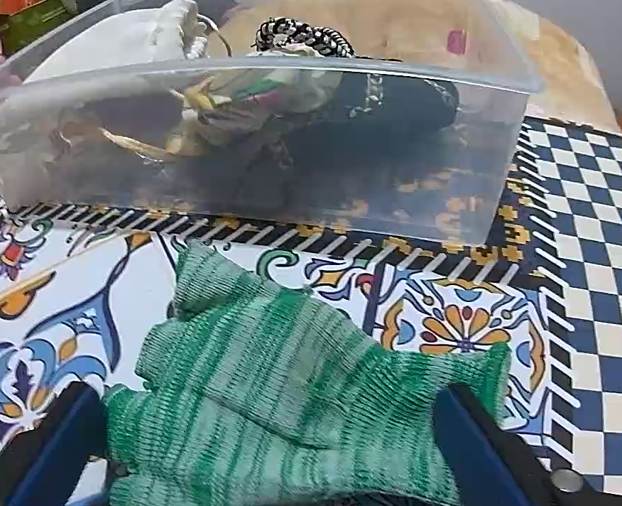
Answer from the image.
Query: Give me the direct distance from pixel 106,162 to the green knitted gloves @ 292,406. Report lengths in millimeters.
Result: 137 mm.
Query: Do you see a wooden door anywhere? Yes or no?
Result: No.
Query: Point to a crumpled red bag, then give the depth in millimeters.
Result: No crumpled red bag in this image.
